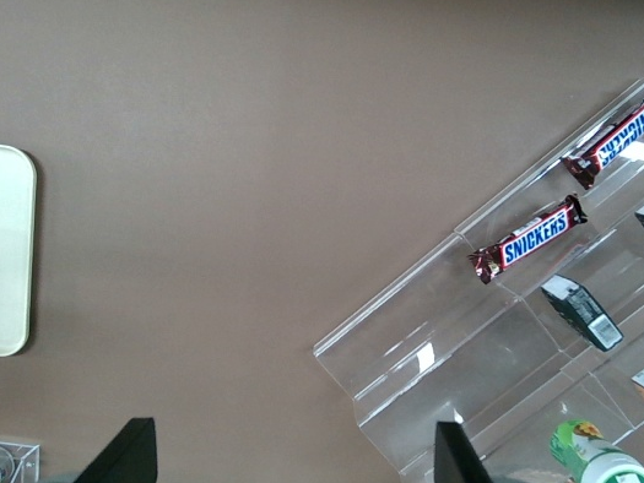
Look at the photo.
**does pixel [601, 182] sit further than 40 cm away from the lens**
Yes.

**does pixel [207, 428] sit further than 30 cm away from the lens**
Yes.

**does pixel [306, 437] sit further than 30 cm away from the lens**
Yes.

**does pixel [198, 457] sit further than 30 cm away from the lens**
Yes.

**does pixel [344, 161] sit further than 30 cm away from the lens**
Yes.

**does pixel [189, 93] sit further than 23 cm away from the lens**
Yes.

